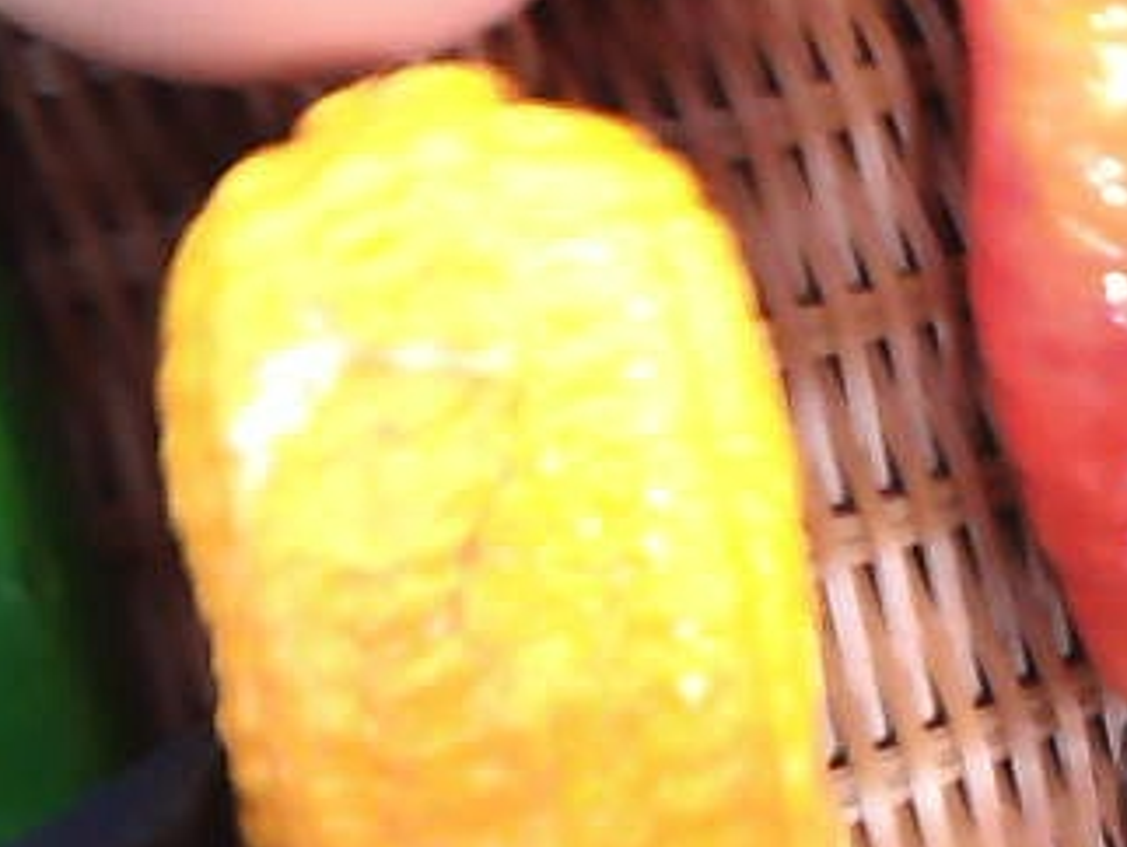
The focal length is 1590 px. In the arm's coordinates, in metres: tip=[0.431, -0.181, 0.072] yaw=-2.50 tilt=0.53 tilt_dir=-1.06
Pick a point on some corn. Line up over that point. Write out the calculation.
Corn: pixel (502, 698)
Spot straight below the gripper: (697, 762)
Offset right in the picture ≈ -0.015 m
Offset up in the picture ≈ 0.005 m
Picture right, in the arm's axes = (cos(yaw), sin(yaw)) = (cos(-2.50), sin(-2.50)) = (-0.801, -0.598)
Picture up, in the arm's axes = (-sin(yaw), cos(yaw)) = (0.598, -0.801)
Move = offset right · picture right + offset up · picture up = -0.015 · (-0.801, -0.598) + 0.005 · (0.598, -0.801) = (0.015, 0.005) m
Goal = tip + move = (0.431, -0.181) + (0.015, 0.005) = (0.446, -0.176) m
Length of the move = √(0.015² + 0.005²) = 0.016 m
Lined up before moving (within 0.02 m)? 0.016 < 0.02, so yes
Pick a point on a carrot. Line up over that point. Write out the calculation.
Carrot: pixel (1114, 64)
Spot straight below the gripper: (697, 762)
Offset right in the picture ≈ 0.033 m
Offset up in the picture ≈ 0.055 m
Picture right, in the arm's axes = (cos(yaw), sin(yaw)) = (cos(-2.50), sin(-2.50)) = (-0.801, -0.598)
Picture up, in the arm's axes = (-sin(yaw), cos(yaw)) = (0.598, -0.801)
Move = offset right · picture right + offset up · picture up = 0.033 · (-0.801, -0.598) + 0.055 · (0.598, -0.801) = (0.006, -0.064) m
Goal = tip + move = (0.431, -0.181) + (0.006, -0.064) = (0.437, -0.245) m
Length of the move = √(0.006² + (-0.064)²) = 0.064 m
Lined up before moving (within 0.02 m)? 0.064 ≥ 0.02, so no
